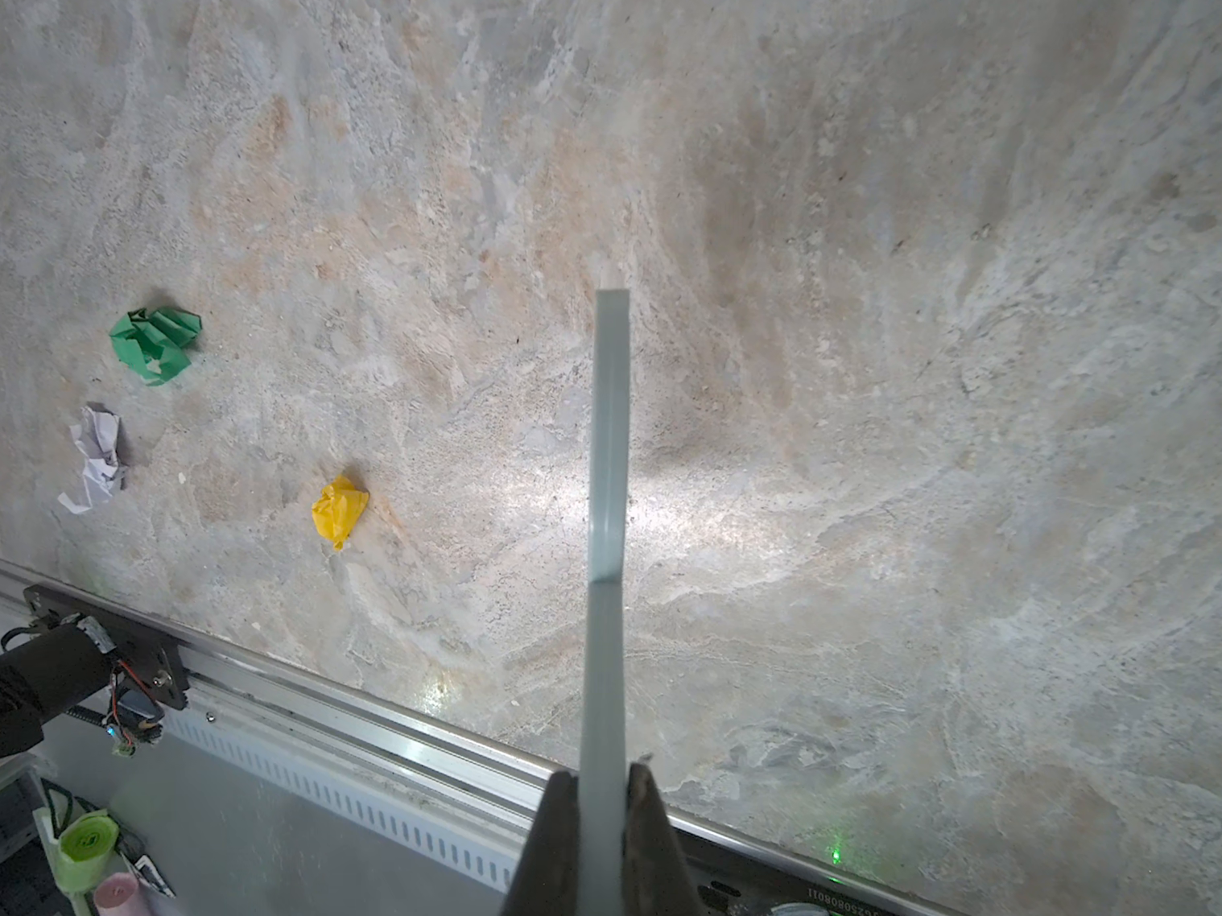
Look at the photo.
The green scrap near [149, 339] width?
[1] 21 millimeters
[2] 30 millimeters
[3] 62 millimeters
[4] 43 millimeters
4
